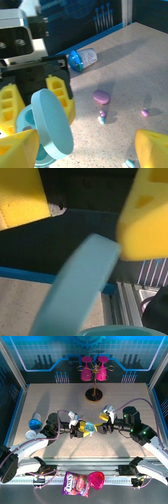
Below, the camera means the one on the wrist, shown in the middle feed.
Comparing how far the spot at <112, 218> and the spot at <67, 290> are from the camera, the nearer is the spot at <67, 290>.
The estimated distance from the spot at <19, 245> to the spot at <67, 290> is 26.7 inches.
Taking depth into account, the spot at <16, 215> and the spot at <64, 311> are 3.7 inches apart.
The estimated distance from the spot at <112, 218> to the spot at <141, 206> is 24.0 inches.
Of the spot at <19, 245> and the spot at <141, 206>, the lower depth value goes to the spot at <141, 206>.
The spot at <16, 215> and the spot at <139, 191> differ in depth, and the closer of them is the spot at <139, 191>.
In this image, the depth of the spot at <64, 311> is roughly 2.6 inches.
